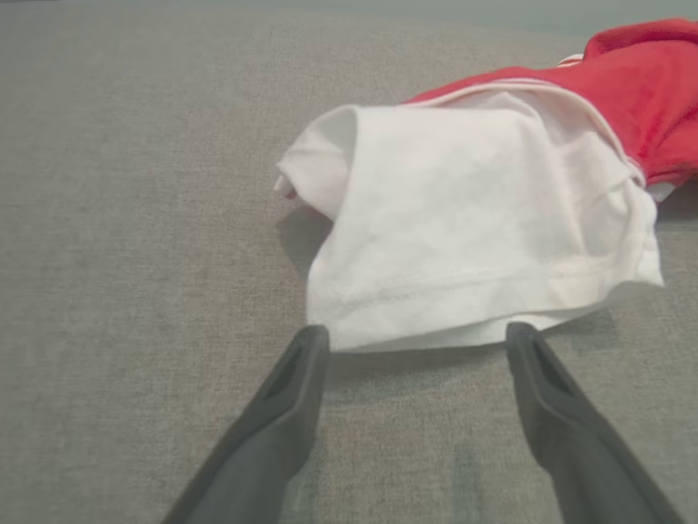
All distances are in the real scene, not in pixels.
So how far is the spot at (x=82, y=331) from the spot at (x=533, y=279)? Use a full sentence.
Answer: Measured point to point, the spot at (x=82, y=331) and the spot at (x=533, y=279) are 5.8in apart.
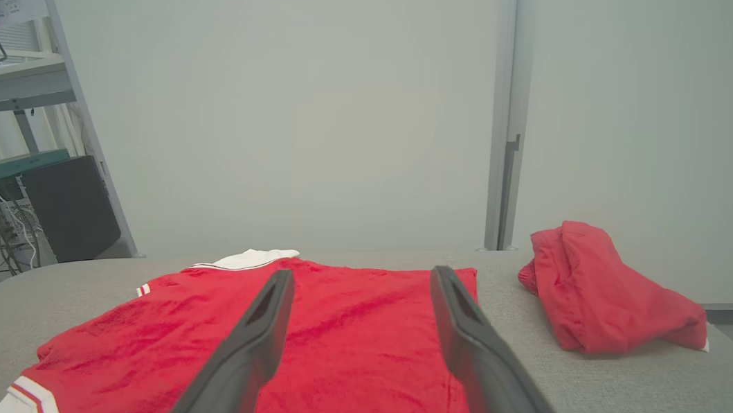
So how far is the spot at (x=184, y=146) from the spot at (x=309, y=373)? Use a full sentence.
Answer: Measured point to point, the spot at (x=184, y=146) and the spot at (x=309, y=373) are 29.6in apart.
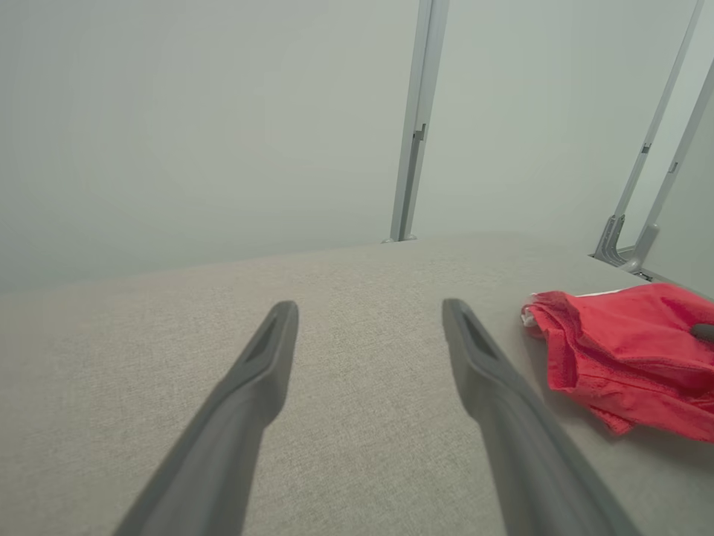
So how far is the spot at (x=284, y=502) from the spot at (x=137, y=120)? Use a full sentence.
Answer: Measured point to point, the spot at (x=284, y=502) and the spot at (x=137, y=120) are 24.2in apart.
